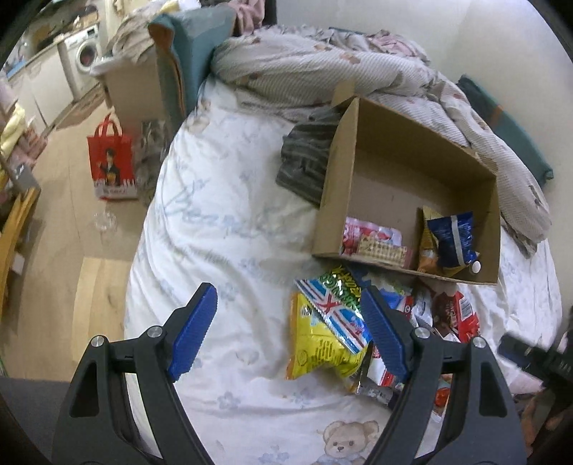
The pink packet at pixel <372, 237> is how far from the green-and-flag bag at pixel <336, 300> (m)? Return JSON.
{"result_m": 0.124}

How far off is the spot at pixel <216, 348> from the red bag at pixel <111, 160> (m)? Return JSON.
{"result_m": 0.815}

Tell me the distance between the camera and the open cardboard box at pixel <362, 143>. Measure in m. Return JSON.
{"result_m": 0.296}

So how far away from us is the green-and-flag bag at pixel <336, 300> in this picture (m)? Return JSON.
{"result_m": 0.206}

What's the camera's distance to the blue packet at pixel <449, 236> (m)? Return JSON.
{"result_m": 0.255}

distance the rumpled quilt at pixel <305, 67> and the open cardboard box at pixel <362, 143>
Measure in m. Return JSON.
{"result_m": 0.222}

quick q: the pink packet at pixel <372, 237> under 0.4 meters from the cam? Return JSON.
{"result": true}

